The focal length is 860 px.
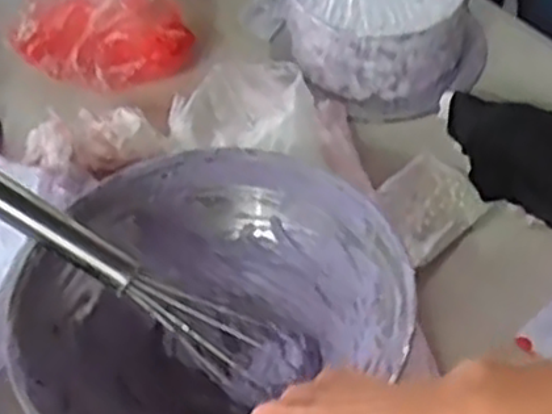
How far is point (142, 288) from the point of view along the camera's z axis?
54.9 cm

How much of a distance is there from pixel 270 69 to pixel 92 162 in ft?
0.526

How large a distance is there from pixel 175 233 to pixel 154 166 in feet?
0.184

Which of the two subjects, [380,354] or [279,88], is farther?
[279,88]

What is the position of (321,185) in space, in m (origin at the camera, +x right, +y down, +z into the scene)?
(0.031, -0.014, 0.581)

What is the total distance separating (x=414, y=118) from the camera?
0.733m

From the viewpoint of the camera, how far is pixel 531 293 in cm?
63.3

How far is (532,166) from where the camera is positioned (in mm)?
649

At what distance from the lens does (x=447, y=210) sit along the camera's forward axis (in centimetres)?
66.6

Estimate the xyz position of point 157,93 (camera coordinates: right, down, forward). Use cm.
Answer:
(-10.9, -10.3, 77.9)

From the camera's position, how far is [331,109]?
2.385ft

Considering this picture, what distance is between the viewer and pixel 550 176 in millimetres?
642

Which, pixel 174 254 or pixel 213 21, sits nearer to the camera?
pixel 174 254

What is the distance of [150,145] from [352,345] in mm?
247

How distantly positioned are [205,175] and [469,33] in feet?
0.996

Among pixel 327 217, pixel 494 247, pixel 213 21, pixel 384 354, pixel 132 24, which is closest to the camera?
pixel 384 354

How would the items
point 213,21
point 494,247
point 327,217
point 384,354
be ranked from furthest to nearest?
point 213,21 → point 494,247 → point 327,217 → point 384,354

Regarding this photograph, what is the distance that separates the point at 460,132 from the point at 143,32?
10.93 inches

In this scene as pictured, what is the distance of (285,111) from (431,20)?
0.150 m

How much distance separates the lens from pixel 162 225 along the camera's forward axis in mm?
610

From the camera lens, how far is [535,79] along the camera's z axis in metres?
0.783

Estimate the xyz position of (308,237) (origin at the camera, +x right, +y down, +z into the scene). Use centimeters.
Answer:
(2.2, 2.1, 60.0)
